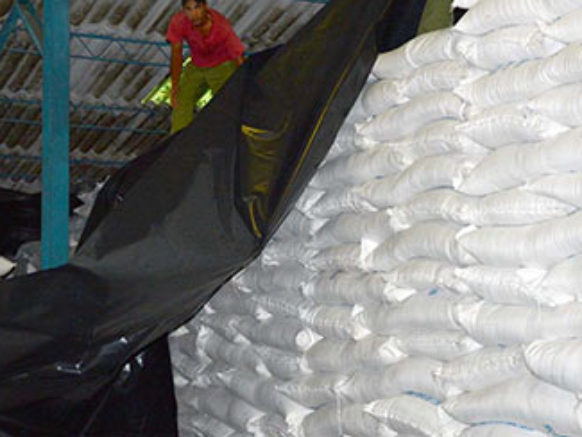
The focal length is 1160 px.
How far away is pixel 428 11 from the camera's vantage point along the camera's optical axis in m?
4.16

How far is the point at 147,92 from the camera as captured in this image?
9979mm

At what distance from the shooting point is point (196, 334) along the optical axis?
5.18 meters

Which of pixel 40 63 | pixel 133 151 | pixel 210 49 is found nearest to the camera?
pixel 210 49

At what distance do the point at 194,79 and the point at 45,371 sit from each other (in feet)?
8.84

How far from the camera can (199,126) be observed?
448 cm

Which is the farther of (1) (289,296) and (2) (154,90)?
(2) (154,90)

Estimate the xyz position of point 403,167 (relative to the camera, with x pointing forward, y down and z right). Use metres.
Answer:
(3.86, -0.17, 0.36)

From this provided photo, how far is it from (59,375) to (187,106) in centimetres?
263

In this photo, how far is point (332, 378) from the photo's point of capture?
13.4 ft

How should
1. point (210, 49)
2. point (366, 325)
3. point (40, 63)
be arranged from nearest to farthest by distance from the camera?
point (366, 325) → point (210, 49) → point (40, 63)

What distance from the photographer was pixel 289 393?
14.3ft

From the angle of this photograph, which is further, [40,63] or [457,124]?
[40,63]

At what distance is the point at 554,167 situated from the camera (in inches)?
124

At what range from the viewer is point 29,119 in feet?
33.7

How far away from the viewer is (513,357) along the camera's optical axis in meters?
3.19

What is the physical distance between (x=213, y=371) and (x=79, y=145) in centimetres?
650

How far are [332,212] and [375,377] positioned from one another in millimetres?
697

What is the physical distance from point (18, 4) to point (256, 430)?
442 cm

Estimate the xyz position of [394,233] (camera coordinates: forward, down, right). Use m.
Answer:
(3.85, 0.05, 0.33)

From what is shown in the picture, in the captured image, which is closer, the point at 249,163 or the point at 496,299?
the point at 496,299

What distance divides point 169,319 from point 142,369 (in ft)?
2.62

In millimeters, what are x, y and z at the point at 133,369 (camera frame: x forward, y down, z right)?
(4927, 644, -670)
